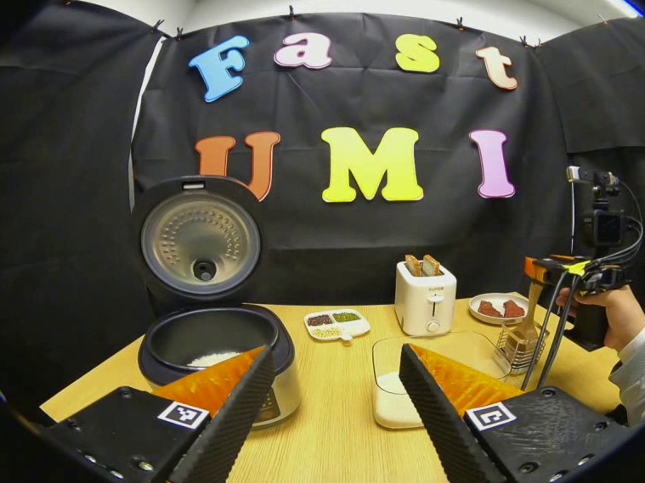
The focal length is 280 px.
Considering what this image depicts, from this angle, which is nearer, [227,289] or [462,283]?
[227,289]

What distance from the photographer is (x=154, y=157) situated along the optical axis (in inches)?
32.11

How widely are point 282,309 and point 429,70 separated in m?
1.075

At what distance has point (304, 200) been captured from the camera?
33.74 inches

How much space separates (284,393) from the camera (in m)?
0.278

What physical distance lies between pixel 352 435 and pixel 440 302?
0.355 metres

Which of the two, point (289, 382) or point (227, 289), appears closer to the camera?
point (289, 382)

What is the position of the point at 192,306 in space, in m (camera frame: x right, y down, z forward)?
(-0.223, 0.125, 0.415)

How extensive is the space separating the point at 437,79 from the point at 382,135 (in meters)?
0.356

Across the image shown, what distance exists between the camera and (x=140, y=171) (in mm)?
815

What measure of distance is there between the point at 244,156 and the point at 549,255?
1141mm

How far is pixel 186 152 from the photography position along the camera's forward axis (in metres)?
0.831

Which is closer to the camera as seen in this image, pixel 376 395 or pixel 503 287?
pixel 376 395

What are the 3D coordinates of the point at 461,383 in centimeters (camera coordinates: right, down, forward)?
(5.8, 7.1, 9.1)

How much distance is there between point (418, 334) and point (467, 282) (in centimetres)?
40.3

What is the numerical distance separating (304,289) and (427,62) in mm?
1057

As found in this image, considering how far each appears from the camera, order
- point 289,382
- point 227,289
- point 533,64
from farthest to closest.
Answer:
point 533,64 → point 227,289 → point 289,382

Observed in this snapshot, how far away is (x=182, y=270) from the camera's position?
40.8 centimetres

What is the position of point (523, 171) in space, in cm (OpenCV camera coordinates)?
(71.4, -28.6, 75.0)

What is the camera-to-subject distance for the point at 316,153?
84.9 cm

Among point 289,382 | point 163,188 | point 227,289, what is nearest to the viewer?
point 289,382

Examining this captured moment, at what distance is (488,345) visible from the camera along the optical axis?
457mm

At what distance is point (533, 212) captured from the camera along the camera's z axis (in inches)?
28.99
